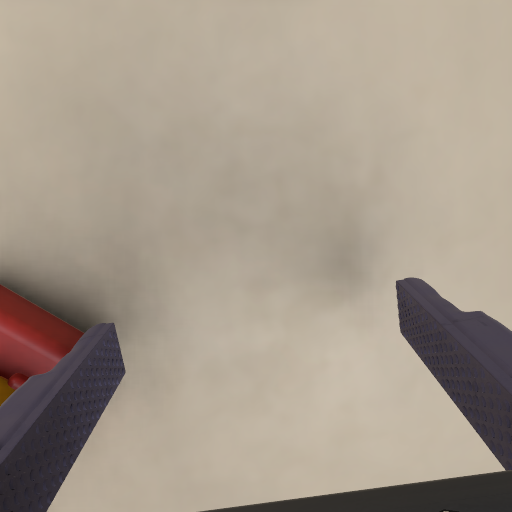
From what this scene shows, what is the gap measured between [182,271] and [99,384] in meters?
0.07

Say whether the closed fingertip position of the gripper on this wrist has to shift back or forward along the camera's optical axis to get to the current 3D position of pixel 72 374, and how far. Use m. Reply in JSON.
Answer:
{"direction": "back", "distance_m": 0.047}

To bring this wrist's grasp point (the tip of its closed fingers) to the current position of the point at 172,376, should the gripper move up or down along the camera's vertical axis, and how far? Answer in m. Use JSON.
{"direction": "down", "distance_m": 0.030}

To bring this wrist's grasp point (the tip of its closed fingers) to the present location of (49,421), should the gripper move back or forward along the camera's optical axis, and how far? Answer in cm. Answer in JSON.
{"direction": "back", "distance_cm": 6.8}

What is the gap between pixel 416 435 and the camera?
0.27 m

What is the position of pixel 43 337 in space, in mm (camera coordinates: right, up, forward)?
(-89, -34, 201)

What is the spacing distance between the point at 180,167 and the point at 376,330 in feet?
0.42

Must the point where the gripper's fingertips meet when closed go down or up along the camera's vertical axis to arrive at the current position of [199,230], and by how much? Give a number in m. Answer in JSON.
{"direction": "up", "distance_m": 0.042}

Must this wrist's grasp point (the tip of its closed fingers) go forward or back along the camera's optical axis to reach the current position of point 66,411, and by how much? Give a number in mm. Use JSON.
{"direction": "back", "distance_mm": 57}

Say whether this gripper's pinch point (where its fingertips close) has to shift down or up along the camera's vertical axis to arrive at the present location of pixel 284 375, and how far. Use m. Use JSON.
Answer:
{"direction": "down", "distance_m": 0.031}

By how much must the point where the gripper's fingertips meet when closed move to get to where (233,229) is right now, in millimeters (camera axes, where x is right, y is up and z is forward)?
(-11, 43, 21)

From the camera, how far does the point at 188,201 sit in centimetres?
22.2

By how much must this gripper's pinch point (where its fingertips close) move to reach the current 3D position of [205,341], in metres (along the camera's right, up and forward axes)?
(-0.026, -0.012, 0.032)

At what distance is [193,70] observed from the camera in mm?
209

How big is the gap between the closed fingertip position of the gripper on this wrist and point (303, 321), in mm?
43

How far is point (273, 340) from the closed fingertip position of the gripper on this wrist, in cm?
3.9

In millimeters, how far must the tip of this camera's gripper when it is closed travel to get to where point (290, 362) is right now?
50

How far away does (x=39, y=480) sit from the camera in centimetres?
13.0

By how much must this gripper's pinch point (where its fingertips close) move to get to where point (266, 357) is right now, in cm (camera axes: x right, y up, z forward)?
(0.5, -2.1, 3.8)

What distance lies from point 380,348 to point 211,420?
3.76 inches
